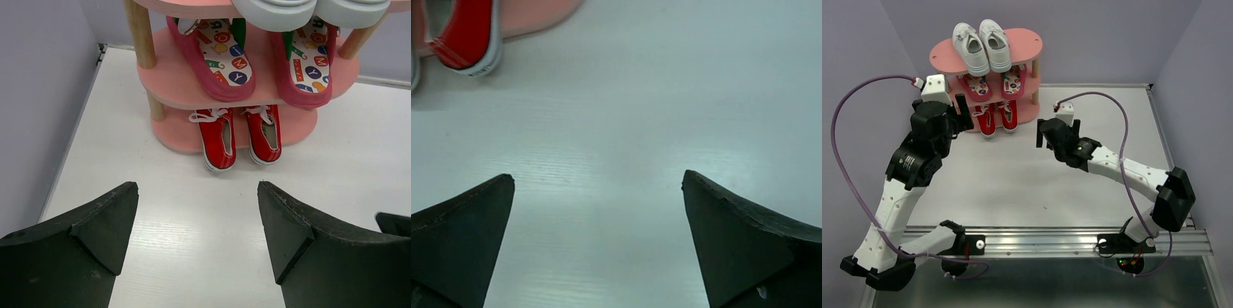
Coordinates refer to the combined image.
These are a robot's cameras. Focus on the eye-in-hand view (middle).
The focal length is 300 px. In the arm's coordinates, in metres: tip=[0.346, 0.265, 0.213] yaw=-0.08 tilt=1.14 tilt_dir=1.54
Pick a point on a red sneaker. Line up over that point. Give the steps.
Red sneaker: pixel (463, 27)
Where the gripper would land: (619, 202)
Error right in the image ~ -0.142 m
Error up in the image ~ 0.163 m
Image right, in the arm's axes = (cos(yaw), sin(yaw)) = (cos(-0.08), sin(-0.08)) = (0.997, -0.080)
Image up, in the arm's axes = (-sin(yaw), cos(yaw)) = (0.080, 0.997)
Move = error right * image right + error up * image up = -0.142 * (0.997, -0.080) + 0.163 * (0.080, 0.997) = (-0.129, 0.174) m
Target = tip + move = (0.346, 0.265) + (-0.129, 0.174) = (0.217, 0.439) m
Length of the move = sqrt((-0.129)**2 + 0.174**2) = 0.217 m
Already lined up (within 0.02 m)? 0.217 >= 0.02, so no
